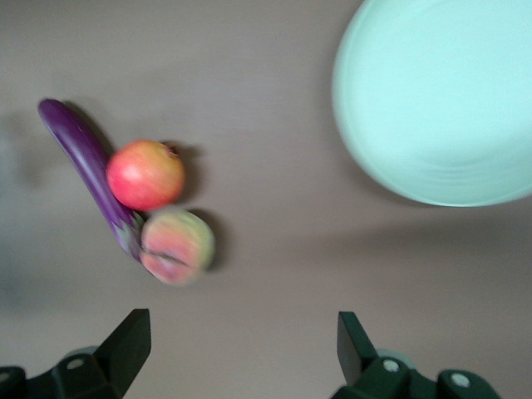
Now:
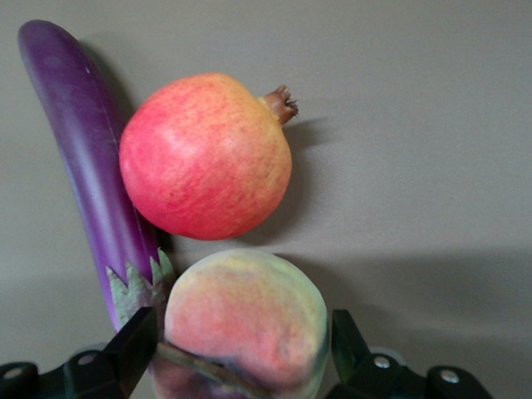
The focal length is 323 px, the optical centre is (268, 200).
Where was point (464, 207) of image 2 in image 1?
[264, 181]
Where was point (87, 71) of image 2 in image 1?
[81, 130]
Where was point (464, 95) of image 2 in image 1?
[261, 128]
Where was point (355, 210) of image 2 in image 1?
[221, 185]
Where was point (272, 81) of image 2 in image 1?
[175, 122]
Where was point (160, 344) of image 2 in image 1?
[140, 250]
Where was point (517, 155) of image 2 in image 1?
[283, 156]
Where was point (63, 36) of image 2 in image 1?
[62, 109]
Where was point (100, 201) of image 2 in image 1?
[103, 195]
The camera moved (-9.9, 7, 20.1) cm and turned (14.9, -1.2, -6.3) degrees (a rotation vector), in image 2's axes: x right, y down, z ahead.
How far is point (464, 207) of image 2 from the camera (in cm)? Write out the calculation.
Same point in image 1: (264, 181)
Lens distortion: small
With the camera's turn undone = (264, 181) rotated by (-14.9, 1.2, 6.3) degrees = (268, 266)
Shift in x = 268 − 464 = -196 px
Pixels from centre = 268 − 268 = 0 px
Depth = (focal length × move right − pixels from centre × move ahead) / shift = (323 × (-9.9) − 0 × 20.1) / (-196) = (-3197.7 − 0) / (-196) = -3197.7 / (-196) = 16.3 cm
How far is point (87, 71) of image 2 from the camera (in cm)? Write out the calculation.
Same point in image 1: (81, 130)
Lens distortion: small
With the camera's turn undone = (81, 130) rotated by (-14.9, 1.2, 6.3) degrees = (99, 196)
Shift in y = 196 − 71 = 125 px
Pixels from centre = 196 − 200 = -4 px
Depth = (focal length × move down − pixels from centre × move ahead) / shift = (323 × 7 − (-4) × 20.1) / 125 = (2261 − (-80.4)) / 125 = 2341.4 / 125 = 18.7 cm
